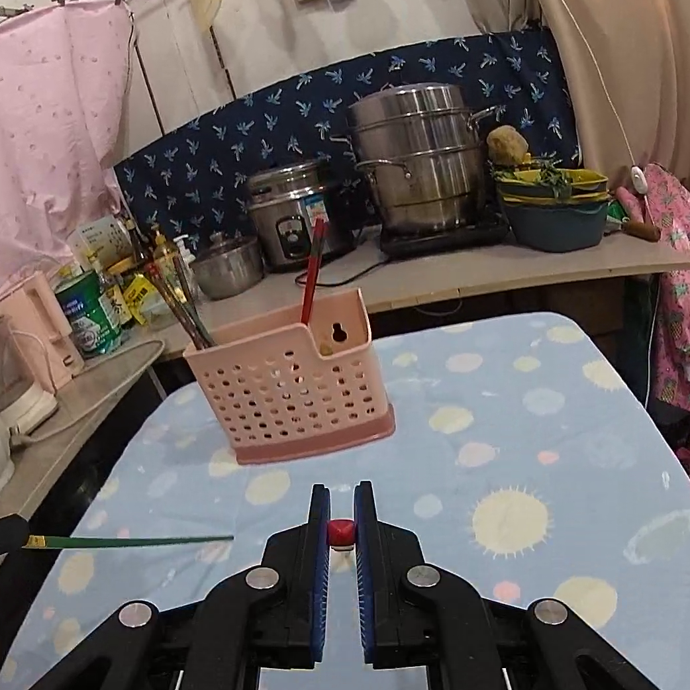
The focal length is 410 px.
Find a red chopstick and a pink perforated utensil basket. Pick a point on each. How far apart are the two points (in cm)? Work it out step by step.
Red chopstick: at (320, 225), depth ≈ 37.5 cm
Pink perforated utensil basket: at (280, 398), depth ≈ 40.6 cm
Offset across the image ≈ 17.3 cm
Depth offset = 40.6 - 37.5 = 3.1 cm
Total distance = √(offset across the image² + depth offset²) = √(17.3² + 3.1²) = 17.6 cm
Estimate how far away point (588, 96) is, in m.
0.704
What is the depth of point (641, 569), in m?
0.214
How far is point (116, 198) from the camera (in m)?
1.135
